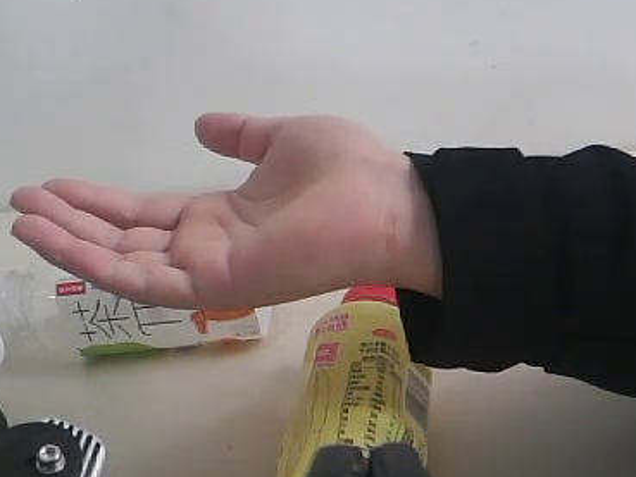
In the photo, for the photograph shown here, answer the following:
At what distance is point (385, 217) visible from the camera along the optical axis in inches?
11.34

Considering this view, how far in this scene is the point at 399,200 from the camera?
11.49 inches

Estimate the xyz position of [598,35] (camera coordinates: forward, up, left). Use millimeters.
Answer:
(636, 152, -210)

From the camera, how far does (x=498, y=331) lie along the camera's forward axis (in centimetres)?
29.0

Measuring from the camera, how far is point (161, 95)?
0.67m

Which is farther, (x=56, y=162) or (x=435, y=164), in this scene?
(x=56, y=162)

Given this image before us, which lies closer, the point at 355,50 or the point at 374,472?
the point at 374,472

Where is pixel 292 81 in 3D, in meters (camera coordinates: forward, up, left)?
(0.663, 0.121, 0.020)

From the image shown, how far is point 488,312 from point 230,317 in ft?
0.74

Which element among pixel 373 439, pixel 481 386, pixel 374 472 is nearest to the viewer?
pixel 374 472

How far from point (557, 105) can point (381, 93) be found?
0.14 meters

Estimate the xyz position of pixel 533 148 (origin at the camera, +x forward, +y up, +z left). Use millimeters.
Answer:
(686, 73, -175)

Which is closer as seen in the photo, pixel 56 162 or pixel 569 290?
pixel 569 290

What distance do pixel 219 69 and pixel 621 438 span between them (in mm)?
411

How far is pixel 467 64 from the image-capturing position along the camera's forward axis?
2.137ft

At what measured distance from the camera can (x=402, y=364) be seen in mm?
372

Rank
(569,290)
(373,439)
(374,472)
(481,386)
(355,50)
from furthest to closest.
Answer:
1. (355,50)
2. (481,386)
3. (373,439)
4. (569,290)
5. (374,472)

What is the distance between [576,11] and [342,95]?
0.606 ft

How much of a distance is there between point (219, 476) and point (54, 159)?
1.255 feet

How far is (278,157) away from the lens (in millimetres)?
313

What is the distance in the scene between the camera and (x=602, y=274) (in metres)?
0.28

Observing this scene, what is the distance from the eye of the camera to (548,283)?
283 millimetres

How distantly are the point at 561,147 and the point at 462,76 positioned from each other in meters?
0.10
